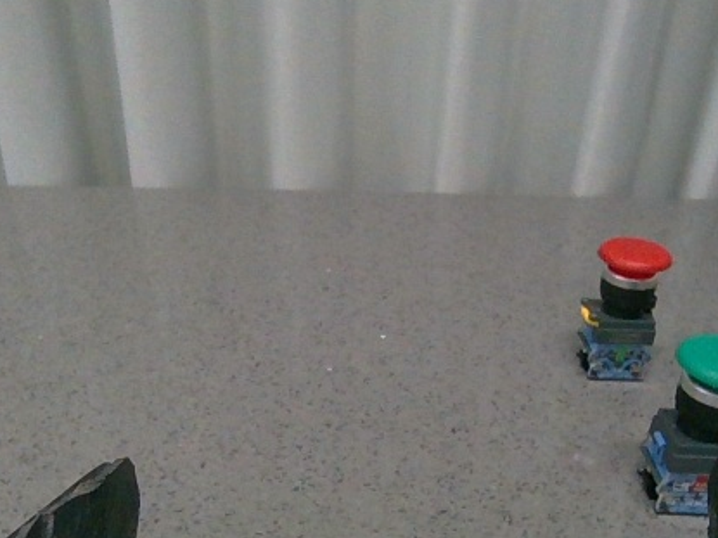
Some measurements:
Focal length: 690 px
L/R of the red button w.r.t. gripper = right
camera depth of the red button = 361 millimetres
